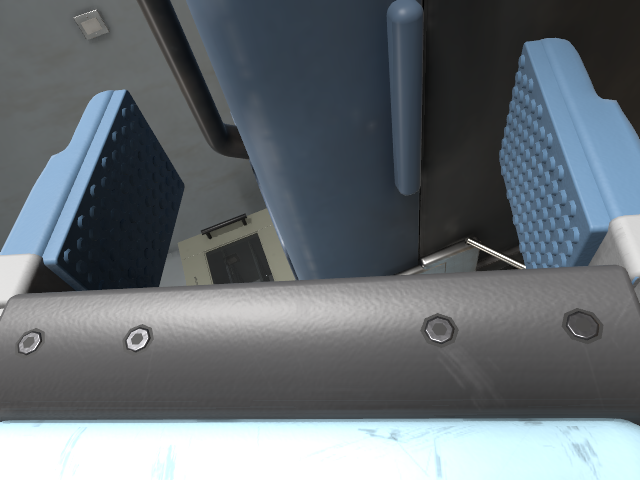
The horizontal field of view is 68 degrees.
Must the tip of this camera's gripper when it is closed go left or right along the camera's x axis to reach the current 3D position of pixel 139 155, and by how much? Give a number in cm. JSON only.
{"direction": "left", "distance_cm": 4.8}

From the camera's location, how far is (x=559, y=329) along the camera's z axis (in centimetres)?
6.0

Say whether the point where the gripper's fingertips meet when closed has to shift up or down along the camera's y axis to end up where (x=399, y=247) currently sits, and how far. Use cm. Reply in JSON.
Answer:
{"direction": "down", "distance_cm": 3.4}

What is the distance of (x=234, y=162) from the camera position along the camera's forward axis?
235.3 cm

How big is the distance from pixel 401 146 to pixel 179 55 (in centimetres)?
11.4

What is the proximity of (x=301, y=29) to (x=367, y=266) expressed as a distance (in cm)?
11.6

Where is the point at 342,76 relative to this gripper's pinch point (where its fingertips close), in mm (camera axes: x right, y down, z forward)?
(5, -13, 0)

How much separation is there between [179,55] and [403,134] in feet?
0.376

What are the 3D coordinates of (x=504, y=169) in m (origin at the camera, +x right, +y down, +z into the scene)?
(0.050, -0.019, 0.128)

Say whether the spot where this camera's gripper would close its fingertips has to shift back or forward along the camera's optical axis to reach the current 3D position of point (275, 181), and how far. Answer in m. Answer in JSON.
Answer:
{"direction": "forward", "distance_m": 0.027}

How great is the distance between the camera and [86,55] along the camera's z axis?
1.733 metres

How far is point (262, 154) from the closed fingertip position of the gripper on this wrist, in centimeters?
2.6

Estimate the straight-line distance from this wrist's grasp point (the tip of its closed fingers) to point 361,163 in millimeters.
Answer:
32

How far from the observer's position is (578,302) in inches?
2.44

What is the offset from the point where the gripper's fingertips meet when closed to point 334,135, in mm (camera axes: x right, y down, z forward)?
(3, -1, 16)

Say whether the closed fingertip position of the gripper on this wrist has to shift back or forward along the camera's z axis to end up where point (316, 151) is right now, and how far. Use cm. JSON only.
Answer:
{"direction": "forward", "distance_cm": 1.8}

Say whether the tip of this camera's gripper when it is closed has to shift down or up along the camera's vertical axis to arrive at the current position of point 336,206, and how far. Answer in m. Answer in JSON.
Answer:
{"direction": "down", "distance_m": 0.019}

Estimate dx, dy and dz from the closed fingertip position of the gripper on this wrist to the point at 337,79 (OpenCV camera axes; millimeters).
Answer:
(3, -13, 0)

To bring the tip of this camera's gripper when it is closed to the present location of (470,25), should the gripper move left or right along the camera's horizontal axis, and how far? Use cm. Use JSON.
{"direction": "right", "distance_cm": 4.0}

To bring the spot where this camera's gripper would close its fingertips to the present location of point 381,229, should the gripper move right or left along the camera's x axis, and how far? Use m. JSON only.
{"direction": "right", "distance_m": 0.023}
